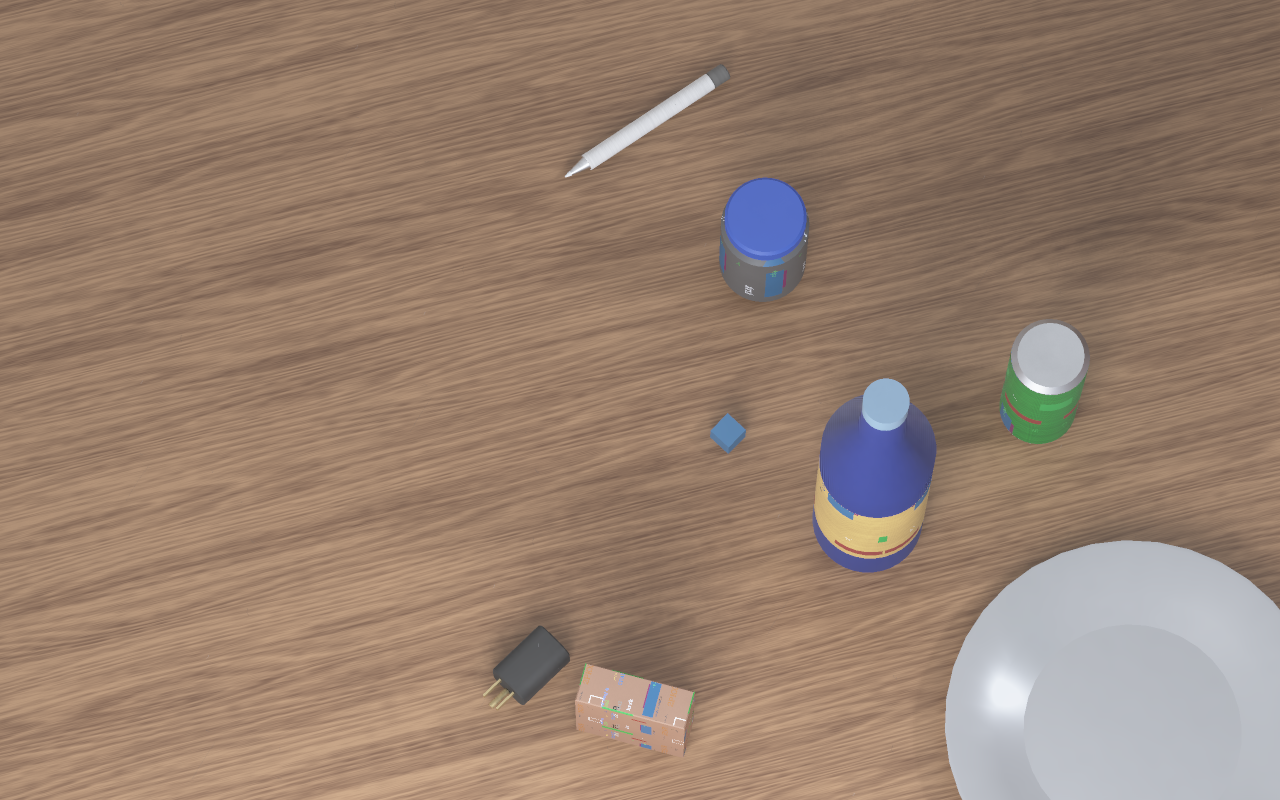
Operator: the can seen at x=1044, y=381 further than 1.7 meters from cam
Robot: Yes
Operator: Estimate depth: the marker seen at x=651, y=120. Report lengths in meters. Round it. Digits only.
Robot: 4.0
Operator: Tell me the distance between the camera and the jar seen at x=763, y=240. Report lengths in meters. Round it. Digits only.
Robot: 3.8
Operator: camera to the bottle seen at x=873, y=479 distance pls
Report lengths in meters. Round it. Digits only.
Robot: 3.7
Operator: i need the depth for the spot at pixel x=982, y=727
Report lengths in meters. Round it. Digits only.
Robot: 3.8
